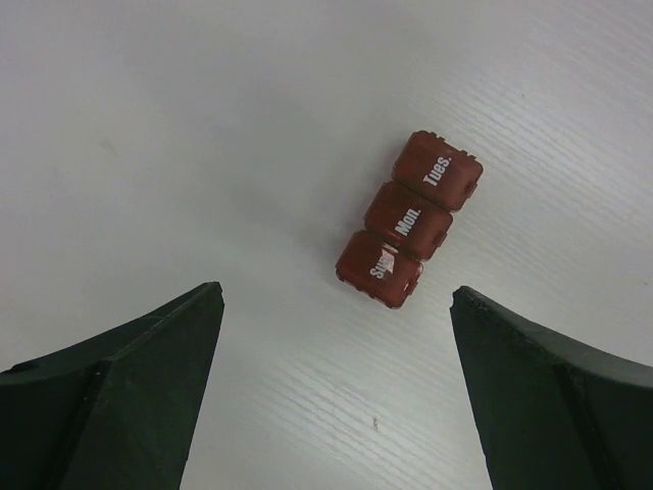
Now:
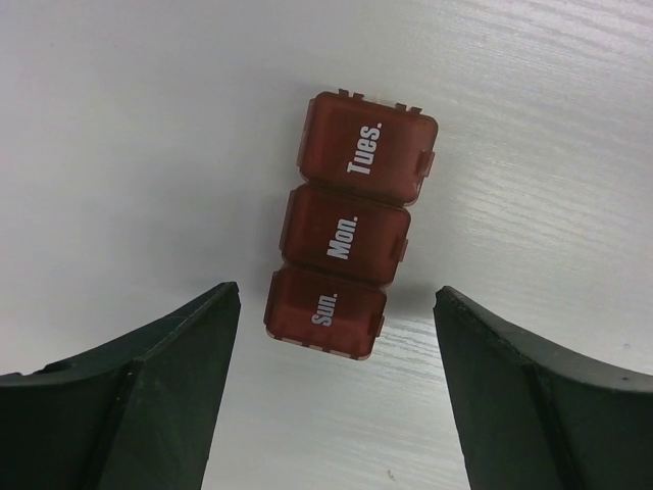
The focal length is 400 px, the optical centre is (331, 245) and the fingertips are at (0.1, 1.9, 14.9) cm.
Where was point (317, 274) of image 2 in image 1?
[383, 240]
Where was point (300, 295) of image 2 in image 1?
[367, 252]
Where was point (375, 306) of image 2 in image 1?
[414, 274]
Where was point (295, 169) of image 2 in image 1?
[390, 171]
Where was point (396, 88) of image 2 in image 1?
[466, 141]
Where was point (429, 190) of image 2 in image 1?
[469, 206]
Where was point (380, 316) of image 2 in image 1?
[414, 281]
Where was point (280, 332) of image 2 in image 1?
[344, 275]
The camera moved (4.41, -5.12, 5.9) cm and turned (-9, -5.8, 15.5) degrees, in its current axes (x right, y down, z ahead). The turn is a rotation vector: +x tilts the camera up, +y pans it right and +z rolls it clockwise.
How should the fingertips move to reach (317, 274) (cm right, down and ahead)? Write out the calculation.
In image 1: (383, 240)
Lens distortion: small
Without the rotation = (383, 240) rotated by (9, 5.8, -15.5) degrees = (414, 157)
Parallax in y = 157 − 274 = -117 px
Pixels from centre = 157 − 245 = -88 px
Depth = (focal length × move down − pixels from centre × move ahead) / parallax = (400 × (-5.12) − (-88) × 5.9) / (-117) = (-2048 − (-519.2)) / (-117) = -1528.8 / (-117) = 13.1 cm
Right of the camera = (x − centre x) × depth / focal length = (317 − 331) × 13.1 / 400 = -0.5 cm
Down from the camera = (y − centre y) × depth / focal length = (274 − 245) × 13.1 / 400 = 0.9 cm
From the fingertips = (right, down, depth) − fingertips = (-0.5, 0.9, 13.1) − (0.1, 1.9, 14.9) = (-0.6, -1.0, -1.8) cm
If I closed now, would that point be between the fingertips? no
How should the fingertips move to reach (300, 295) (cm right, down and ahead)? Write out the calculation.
In image 1: (367, 252)
Lens distortion: small
Without the rotation = (367, 252) rotated by (9, 5.8, -15.5) degrees = (401, 173)
Parallax in y = 173 − 295 = -122 px
Pixels from centre = 173 − 245 = -72 px
Depth = (focal length × move down − pixels from centre × move ahead) / parallax = (400 × (-5.12) − (-72) × 5.9) / (-122) = (-2048 − (-424.8)) / (-122) = -1623.2 / (-122) = 13.3 cm
Right of the camera = (x − centre x) × depth / focal length = (300 − 331) × 13.3 / 400 = -1.0 cm
Down from the camera = (y − centre y) × depth / focal length = (295 − 245) × 13.3 / 400 = 1.7 cm
From the fingertips = (right, down, depth) − fingertips = (-1.0, 1.7, 13.3) − (0.1, 1.9, 14.9) = (-1.1, -0.2, -1.6) cm
If I closed now, would that point be between the fingertips? maybe
